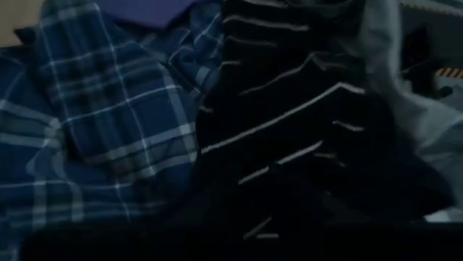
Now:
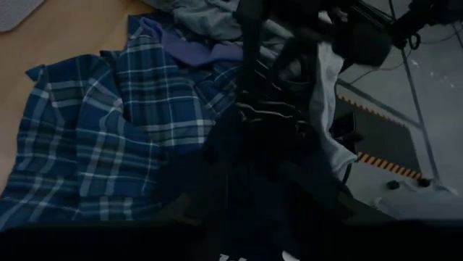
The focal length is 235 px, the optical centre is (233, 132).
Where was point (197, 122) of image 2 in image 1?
[181, 129]
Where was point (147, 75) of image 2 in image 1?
[86, 65]
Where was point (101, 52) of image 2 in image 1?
[19, 34]
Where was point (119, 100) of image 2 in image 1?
[53, 123]
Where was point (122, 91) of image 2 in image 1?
[52, 104]
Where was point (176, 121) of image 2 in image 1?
[148, 135]
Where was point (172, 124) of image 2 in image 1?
[144, 141]
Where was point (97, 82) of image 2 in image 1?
[4, 101]
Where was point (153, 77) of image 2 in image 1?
[95, 67]
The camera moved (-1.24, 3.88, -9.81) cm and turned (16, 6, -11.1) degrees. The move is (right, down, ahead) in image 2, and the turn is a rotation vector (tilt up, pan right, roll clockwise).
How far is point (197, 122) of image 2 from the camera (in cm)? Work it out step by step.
Same point in image 1: (181, 129)
Lens distortion: small
With the camera's turn undone = (181, 129) rotated by (-16, -6, 11.1) degrees = (148, 183)
Parallax in y = 183 - 122 = 61 px
Pixels from centre = 183 - 132 = 51 px
Depth = (focal length * move down - pixels from centre * move ahead) / parallax = (235 * 3.88 - 51 * (-9.81)) / 61 = (911.8 - (-500.31)) / 61 = 1412.11 / 61 = 23.1 cm
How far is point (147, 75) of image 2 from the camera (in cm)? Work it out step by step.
Same point in image 1: (86, 65)
Lens distortion: small
With the camera's turn undone = (86, 65) rotated by (-16, -6, 11.1) degrees = (69, 100)
Parallax in x = 69 - 147 = -78 px
Pixels from centre = 69 - 233 = -164 px
Depth = (focal length * move right - pixels from centre * move ahead) / parallax = (235 * (-1.24) - (-164) * (-9.81)) / (-78) = (-291.4 - 1608.84) / (-78) = -1900.24 / (-78) = 24.4 cm
